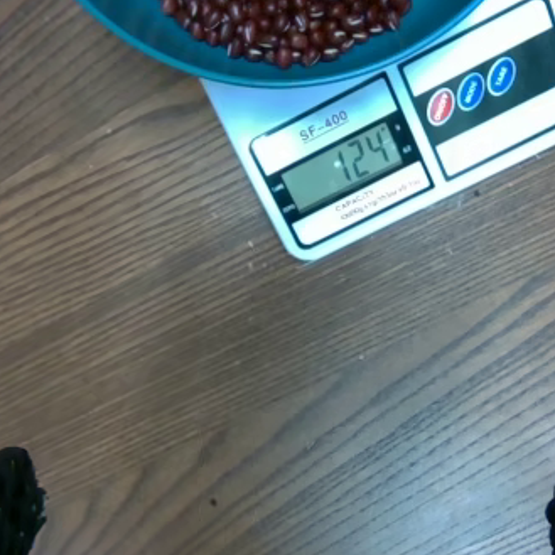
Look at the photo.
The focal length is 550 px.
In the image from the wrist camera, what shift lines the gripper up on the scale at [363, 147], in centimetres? right by 2.5; up by 2.0
